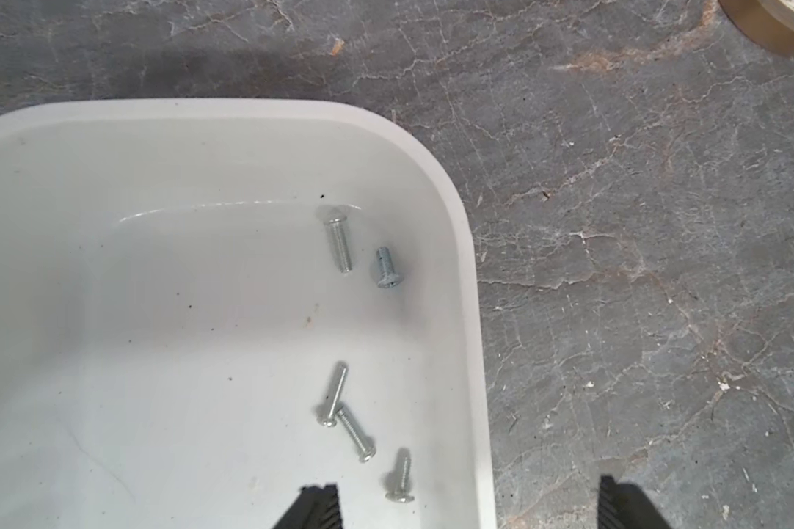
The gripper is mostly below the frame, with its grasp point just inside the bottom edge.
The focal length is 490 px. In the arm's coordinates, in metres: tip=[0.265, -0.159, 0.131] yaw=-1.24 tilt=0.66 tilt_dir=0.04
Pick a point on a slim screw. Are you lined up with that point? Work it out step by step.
Slim screw: pixel (398, 495)
Going straight down, the gripper lands at: (402, 416)
Error right in the picture: about -0.001 m
Error up in the picture: about -0.028 m
Picture right, in the arm's axes = (cos(yaw), sin(yaw)) = (cos(-1.24), sin(-1.24)) = (0.325, -0.946)
Picture up, in the arm's axes = (-sin(yaw), cos(yaw)) = (0.946, 0.325)
Move = error right * picture right + error up * picture up = -0.001 * (0.325, -0.946) + (-0.028) * (0.946, 0.325) = (-0.027, -0.008) m
New position = tip + move = (0.265, -0.159) + (-0.027, -0.008) = (0.238, -0.167) m
Distance to move = sqrt((-0.027)^2 + (-0.008)^2) = 0.028 m
Lined up (within 0.02 m)? 0.028 >= 0.02, so no
